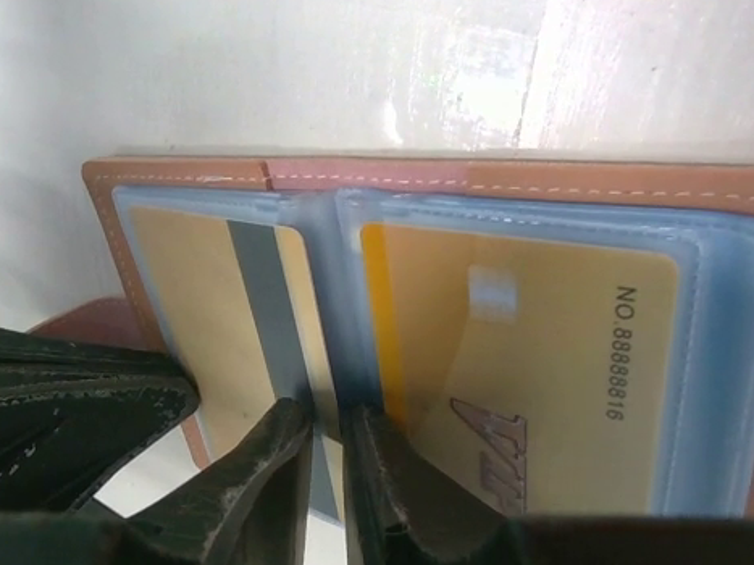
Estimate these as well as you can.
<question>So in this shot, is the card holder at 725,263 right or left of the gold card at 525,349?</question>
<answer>Right</answer>
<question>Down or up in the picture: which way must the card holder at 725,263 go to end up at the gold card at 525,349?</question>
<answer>Down</answer>
